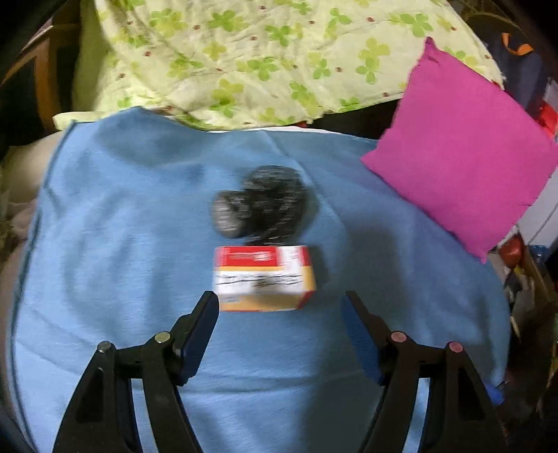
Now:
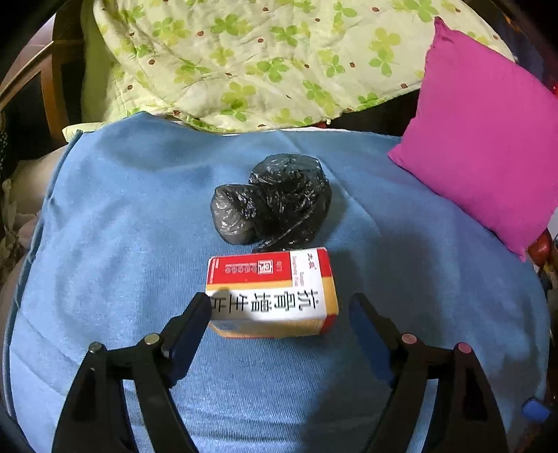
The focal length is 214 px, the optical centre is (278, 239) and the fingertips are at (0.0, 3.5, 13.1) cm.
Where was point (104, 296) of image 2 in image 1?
[113, 281]
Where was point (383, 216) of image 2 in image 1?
[350, 217]
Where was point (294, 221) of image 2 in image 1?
[277, 221]
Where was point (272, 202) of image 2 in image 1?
[260, 205]
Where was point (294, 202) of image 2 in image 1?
[277, 206]
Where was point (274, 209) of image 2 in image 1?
[262, 211]
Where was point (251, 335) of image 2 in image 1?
[246, 308]
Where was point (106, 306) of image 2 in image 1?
[116, 290]
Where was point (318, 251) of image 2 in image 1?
[301, 247]
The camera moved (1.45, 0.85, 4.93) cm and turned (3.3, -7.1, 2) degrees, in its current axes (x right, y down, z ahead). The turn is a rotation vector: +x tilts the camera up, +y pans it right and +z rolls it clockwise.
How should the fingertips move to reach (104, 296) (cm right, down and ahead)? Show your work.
Same point in image 1: (113, 281)
Lens distortion: too large to triangulate
Estimated depth ≈ 15.0 cm
Right of the camera ≈ -16.9 cm
Down from the camera ≈ 5.5 cm
Offset = (right, down, depth) - fingertips = (-16.9, 5.5, 15.0) - (0.0, 3.5, 13.1) = (-16.9, 2.0, 1.9) cm
Is that point where the fingertips would close? no
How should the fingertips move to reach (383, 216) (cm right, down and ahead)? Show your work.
Same point in image 1: (350, 217)
Lens distortion: small
With the camera's turn undone = (350, 217) rotated by (-3.3, 7.1, -2) degrees = (380, 226)
Shift in y = 226 - 216 = 10 px
Pixels from centre = 226 - 239 = -13 px
Depth = (focal length * move down - pixels from centre * move ahead) / shift = (214 * 0.85 - (-13) * 4.93) / 10 = (181.9 - (-64.09)) / 10 = 245.99 / 10 = 24.6 cm
Right of the camera ≈ 13.2 cm
Down from the camera ≈ -2.9 cm
Offset = (right, down, depth) - fingertips = (13.2, -2.9, 24.6) - (0.0, 3.5, 13.1) = (13.2, -6.4, 11.5) cm
Is that point where the fingertips would close? no
